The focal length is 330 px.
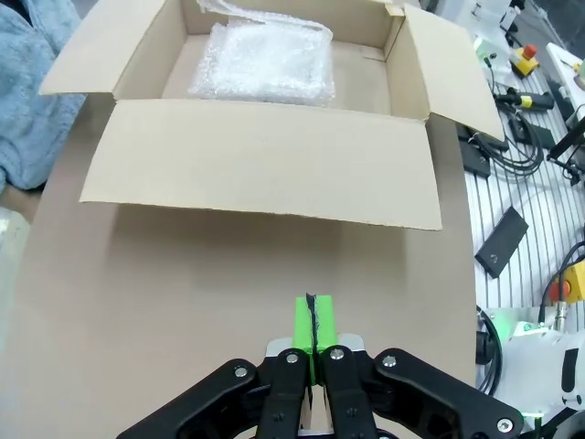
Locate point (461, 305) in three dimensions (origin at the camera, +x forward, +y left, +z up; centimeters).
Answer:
(35.6, -20.6, -9.8)

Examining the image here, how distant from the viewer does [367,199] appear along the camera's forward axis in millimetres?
281

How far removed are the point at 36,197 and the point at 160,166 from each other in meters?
0.41

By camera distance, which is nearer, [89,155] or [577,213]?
[89,155]

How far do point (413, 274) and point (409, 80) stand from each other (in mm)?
250

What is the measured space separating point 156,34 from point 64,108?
238mm

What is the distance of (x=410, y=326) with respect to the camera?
1.130 feet

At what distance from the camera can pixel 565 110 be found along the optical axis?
2.538 feet

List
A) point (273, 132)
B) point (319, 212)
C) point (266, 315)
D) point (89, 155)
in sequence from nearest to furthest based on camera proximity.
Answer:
point (319, 212) → point (273, 132) → point (266, 315) → point (89, 155)

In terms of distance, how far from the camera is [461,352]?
0.33 meters

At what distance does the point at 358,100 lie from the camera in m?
0.46

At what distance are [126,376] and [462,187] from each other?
1.590ft

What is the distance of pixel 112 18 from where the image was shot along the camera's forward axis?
14.23 inches

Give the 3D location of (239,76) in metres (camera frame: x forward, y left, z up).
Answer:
(0.385, 0.064, 0.185)

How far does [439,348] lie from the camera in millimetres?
336

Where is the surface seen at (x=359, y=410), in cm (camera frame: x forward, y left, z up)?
(7.7, -1.8, -4.9)

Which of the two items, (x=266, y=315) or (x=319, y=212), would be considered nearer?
(x=319, y=212)

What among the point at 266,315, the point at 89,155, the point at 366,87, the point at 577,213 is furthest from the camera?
the point at 577,213

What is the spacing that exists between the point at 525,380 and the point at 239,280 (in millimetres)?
441

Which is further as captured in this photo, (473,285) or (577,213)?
(577,213)

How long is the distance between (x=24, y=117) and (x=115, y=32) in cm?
23.9

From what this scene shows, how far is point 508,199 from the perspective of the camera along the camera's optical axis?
0.59 meters

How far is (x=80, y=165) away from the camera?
40.0 cm
